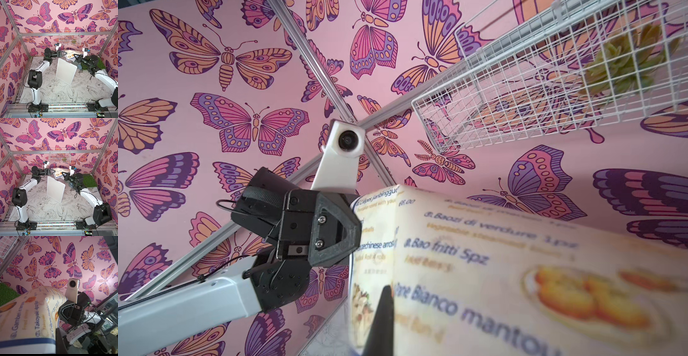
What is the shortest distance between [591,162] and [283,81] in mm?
814

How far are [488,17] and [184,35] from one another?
0.759m

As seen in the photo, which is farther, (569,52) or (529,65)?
(529,65)

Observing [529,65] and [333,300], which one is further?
[333,300]

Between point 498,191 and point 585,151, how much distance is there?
0.201 metres

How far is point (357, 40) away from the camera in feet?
1.809

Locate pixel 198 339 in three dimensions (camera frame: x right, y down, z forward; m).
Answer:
(-0.543, 0.399, 0.538)

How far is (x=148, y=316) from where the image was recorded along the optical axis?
0.764ft

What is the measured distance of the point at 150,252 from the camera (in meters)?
0.495

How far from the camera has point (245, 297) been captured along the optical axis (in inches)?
10.33

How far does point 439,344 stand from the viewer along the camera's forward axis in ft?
0.205

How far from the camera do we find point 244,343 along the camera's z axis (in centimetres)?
59.8

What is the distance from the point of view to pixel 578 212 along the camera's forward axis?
1.435 ft

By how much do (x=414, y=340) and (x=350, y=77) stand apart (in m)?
0.709

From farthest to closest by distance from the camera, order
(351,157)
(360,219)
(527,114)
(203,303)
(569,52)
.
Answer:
(527,114) > (569,52) > (203,303) > (351,157) > (360,219)

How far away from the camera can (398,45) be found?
478 mm

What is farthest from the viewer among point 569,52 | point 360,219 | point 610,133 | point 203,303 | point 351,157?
point 610,133

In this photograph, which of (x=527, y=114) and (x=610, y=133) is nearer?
(x=610, y=133)

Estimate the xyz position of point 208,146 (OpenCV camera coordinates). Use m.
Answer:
(-0.542, -0.081, 0.563)

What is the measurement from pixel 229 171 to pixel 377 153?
47.0 centimetres

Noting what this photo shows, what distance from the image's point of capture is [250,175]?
0.617 metres

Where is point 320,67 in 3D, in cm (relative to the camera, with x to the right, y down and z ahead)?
(-28.2, -35.3, 71.4)

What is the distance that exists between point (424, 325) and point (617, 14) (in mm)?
372
